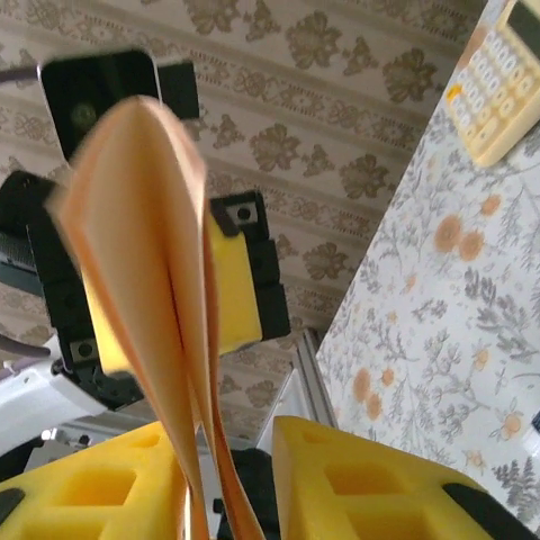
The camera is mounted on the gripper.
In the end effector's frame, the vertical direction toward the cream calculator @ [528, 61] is up.
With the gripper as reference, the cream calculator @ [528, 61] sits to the right.
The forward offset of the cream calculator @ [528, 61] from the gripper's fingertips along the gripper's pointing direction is 12.7 inches.
